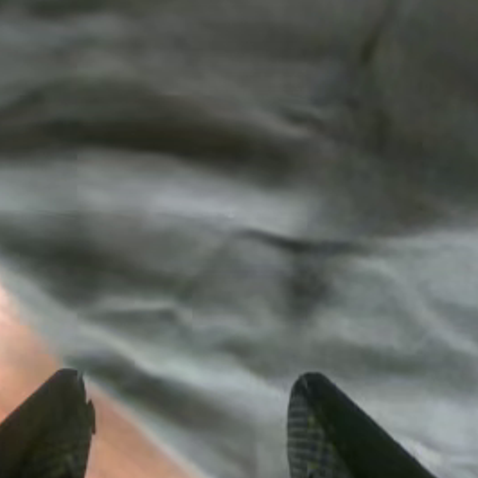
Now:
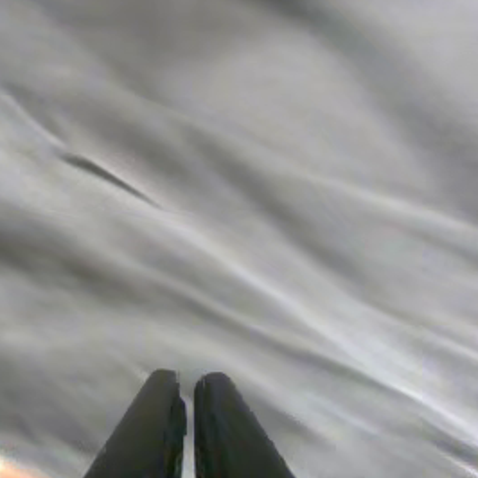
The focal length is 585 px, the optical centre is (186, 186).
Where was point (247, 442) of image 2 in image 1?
on the gripper
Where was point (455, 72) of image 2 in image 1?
out of view
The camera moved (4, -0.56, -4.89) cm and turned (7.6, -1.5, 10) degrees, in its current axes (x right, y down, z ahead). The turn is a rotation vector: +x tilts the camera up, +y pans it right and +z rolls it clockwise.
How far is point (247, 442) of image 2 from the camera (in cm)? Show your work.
Match in image 1: it moves with the camera, so can't triangulate
Depth by eye: about 6.7 cm
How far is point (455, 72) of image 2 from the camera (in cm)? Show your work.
Match in image 1: out of view, so can't triangulate
Depth by eye: about 11.8 cm
